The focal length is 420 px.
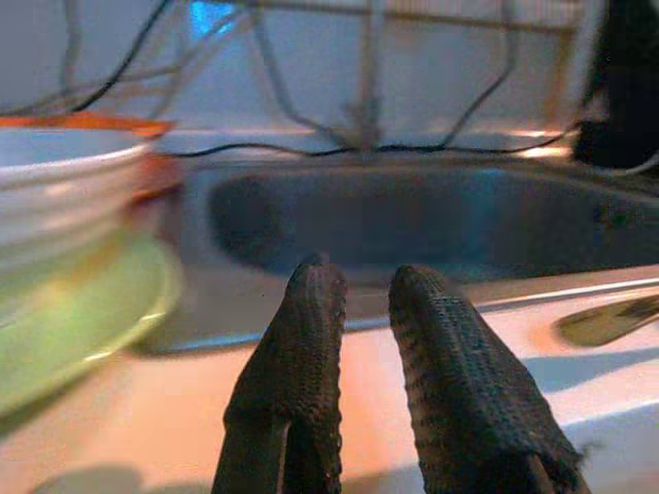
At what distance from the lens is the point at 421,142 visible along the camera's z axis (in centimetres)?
66.5

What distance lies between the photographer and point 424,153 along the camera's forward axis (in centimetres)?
65.2

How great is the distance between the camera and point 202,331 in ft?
0.57

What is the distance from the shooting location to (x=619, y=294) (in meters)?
0.23

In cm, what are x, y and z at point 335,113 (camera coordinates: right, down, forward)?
(0.1, -19.3, 59.9)

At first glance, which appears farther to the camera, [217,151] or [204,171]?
[217,151]

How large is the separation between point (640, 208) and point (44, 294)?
0.54 m

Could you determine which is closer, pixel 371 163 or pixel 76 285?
pixel 76 285

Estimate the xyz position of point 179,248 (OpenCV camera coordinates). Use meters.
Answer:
(-0.096, 0.001, 0.256)

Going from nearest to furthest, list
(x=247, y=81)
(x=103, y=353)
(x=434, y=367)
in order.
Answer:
(x=434, y=367)
(x=103, y=353)
(x=247, y=81)

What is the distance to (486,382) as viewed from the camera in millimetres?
61

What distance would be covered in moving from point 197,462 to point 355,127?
54.8 centimetres

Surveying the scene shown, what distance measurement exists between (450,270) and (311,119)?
0.983 ft

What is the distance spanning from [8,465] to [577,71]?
2.390 ft

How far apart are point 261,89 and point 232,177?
0.536 ft

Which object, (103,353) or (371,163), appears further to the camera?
(371,163)

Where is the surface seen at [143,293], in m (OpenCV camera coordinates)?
(-0.085, 0.021, 0.183)

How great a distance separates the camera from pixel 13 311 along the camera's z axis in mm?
165

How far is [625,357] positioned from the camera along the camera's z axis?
173mm

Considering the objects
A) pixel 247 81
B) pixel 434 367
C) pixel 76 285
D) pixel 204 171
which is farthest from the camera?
pixel 247 81

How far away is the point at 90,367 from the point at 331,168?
444mm

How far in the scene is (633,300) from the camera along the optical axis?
0.717 ft

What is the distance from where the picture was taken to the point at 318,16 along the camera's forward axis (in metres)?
0.55
